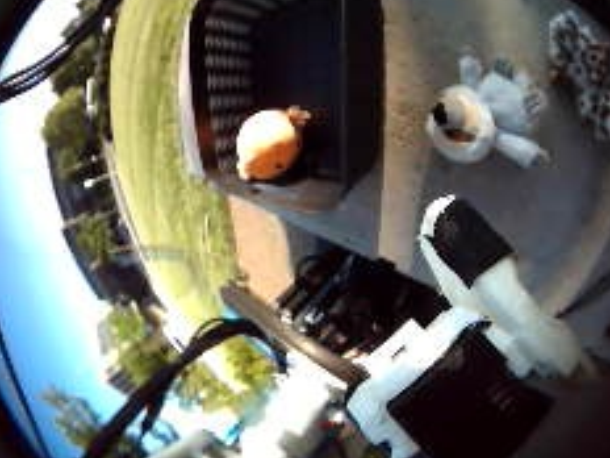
more distant: pixel (327, 190) or pixel (164, 169) = pixel (164, 169)
distance from camera to pixel (411, 201) = 28.8 centimetres
pixel (327, 338) vs pixel (329, 130) nearer = pixel (329, 130)
depth to pixel (382, 175) = 29.9 centimetres
pixel (277, 167) depth estimate = 32.2 centimetres
estimated 3D distance, pixel (411, 201) to pixel (329, 130) = 17.8 centimetres
